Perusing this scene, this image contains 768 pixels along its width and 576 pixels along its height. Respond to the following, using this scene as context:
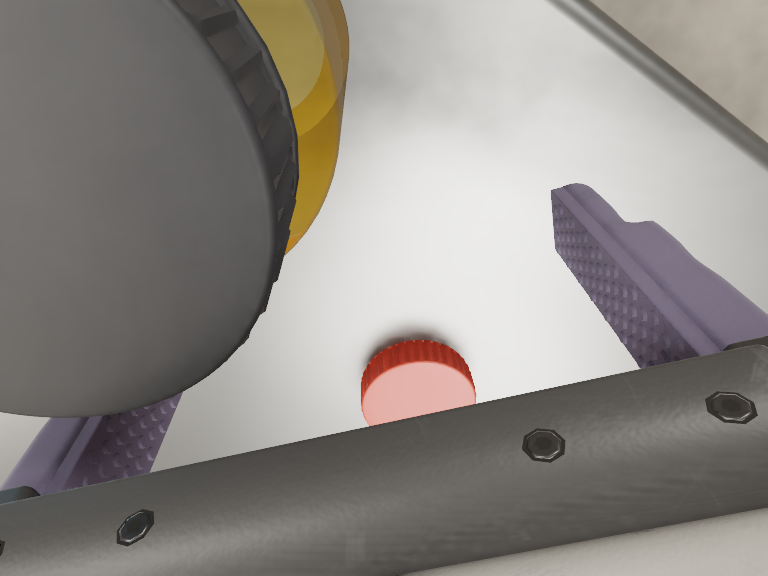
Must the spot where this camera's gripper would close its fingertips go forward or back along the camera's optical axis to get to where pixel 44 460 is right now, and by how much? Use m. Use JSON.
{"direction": "back", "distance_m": 0.056}

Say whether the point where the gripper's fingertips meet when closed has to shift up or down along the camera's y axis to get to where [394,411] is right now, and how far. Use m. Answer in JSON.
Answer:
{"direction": "down", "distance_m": 0.065}

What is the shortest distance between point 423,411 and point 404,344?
34mm

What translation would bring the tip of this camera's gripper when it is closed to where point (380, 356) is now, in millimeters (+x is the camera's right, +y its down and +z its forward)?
(3, 39, 85)

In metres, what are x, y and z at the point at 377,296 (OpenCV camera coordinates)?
(-0.003, 0.004, 0.223)

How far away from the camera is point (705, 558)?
0.143 ft

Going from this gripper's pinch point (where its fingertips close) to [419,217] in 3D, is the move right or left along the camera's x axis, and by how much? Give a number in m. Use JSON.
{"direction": "right", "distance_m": 0.019}

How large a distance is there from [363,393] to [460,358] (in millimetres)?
48

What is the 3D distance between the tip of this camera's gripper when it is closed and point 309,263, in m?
0.07

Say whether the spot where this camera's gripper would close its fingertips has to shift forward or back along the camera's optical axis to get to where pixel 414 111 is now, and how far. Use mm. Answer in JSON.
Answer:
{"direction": "forward", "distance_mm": 30}

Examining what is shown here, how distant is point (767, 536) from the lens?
0.04 metres

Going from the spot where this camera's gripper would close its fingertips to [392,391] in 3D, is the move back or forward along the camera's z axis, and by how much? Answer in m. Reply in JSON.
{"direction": "forward", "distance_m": 0.079}

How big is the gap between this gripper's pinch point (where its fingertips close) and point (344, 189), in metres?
0.06

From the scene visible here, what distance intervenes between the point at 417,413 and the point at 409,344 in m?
0.03

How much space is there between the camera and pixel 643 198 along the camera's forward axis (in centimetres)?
20.4

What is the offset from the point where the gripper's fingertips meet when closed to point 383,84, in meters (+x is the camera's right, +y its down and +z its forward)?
(0.005, -0.064, 0.025)

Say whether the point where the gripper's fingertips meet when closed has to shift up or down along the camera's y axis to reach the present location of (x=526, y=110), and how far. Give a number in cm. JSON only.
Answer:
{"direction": "up", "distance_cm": 5.7}

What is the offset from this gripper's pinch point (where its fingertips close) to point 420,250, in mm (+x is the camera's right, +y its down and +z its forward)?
(20, -9, 60)

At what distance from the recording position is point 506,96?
0.594ft

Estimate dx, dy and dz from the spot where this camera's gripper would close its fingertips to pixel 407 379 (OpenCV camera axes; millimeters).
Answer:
(15, 48, 76)
